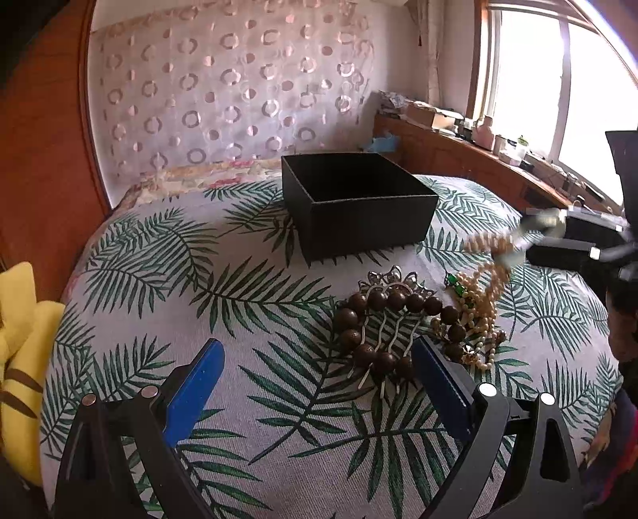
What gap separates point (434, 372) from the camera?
0.09 metres

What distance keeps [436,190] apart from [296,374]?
36.1cm

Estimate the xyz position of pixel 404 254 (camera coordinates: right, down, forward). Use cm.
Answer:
(8.3, -1.6, 22.7)

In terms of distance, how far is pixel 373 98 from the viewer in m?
1.79

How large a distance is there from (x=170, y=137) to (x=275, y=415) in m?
2.11

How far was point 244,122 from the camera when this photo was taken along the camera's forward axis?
5.366 feet

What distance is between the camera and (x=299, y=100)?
1649 mm

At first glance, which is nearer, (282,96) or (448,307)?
(448,307)

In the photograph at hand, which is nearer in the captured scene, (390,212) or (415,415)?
(415,415)

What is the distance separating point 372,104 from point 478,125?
1025mm

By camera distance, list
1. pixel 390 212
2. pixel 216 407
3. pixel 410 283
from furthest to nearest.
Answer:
1. pixel 390 212
2. pixel 410 283
3. pixel 216 407

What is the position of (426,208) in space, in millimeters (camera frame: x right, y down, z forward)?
(102, -59, 211)

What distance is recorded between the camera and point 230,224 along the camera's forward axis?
25.2 cm

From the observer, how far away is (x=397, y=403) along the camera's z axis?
125mm

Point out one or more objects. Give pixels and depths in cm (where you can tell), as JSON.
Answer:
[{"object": "yellow plush fabric", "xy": [20, 339]}, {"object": "green faceted stone", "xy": [452, 279], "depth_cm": 19.7}, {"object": "bangle", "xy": [542, 224]}, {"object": "open square black box", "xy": [358, 207], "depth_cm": 18.7}, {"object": "filigree crest", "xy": [388, 307], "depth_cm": 16.6}]

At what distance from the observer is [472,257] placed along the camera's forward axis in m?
0.23

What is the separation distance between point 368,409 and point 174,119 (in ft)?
6.96

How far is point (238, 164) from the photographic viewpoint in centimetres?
119.8
